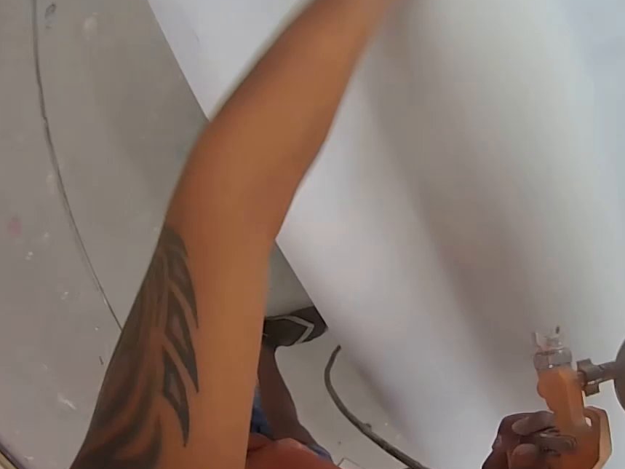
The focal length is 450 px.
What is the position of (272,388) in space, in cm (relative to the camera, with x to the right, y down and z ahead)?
(-9.4, 34.5, 96.0)

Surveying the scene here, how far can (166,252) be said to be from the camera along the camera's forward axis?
0.781 ft

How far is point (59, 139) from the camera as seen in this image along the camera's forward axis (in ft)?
3.380

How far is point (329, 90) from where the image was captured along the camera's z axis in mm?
300

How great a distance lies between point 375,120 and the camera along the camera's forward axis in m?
0.455

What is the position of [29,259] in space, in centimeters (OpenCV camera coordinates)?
(-81.3, 8.8, 109.4)

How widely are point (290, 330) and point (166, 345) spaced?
1.070 m

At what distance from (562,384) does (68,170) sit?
46.70 inches

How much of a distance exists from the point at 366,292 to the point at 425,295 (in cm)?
8.5

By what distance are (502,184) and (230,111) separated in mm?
277

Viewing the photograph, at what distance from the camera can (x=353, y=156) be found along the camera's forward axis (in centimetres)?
49.6

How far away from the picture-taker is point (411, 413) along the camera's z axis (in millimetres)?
665

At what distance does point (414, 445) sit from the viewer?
0.714m

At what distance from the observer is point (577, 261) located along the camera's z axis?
40.6 cm

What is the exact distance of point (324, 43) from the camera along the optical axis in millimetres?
286

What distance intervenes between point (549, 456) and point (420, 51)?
355mm

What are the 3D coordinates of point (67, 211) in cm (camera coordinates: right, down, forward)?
(-66.8, -4.8, 108.1)
